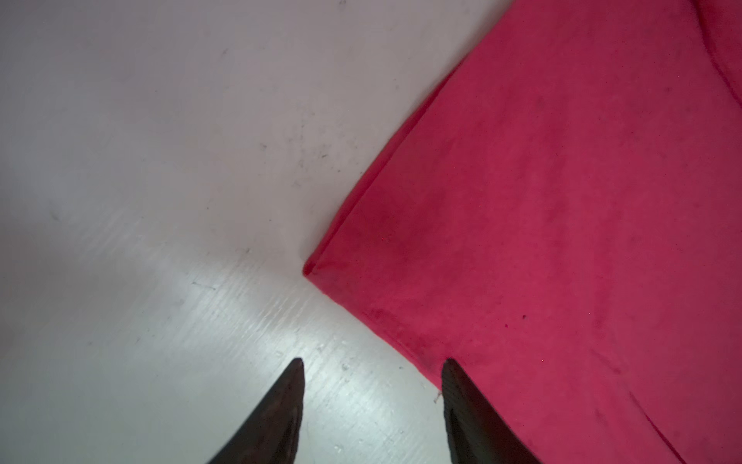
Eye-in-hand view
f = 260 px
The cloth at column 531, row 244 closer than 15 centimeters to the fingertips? yes
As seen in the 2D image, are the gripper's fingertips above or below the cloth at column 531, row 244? below
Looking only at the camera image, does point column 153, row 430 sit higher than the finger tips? no
